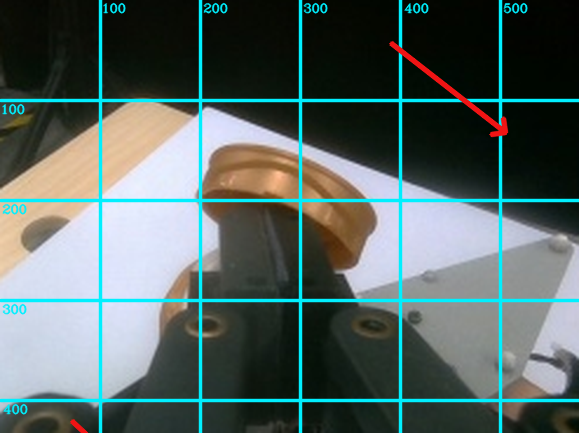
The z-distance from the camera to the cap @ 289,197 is 0.137 m.
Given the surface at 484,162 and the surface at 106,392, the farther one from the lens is the surface at 484,162.
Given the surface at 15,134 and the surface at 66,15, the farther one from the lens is the surface at 15,134.
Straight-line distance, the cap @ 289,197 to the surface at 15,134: 1.670 m.
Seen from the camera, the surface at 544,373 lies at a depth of 0.417 m.
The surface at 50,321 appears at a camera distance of 0.357 m.
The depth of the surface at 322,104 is 1.006 m.
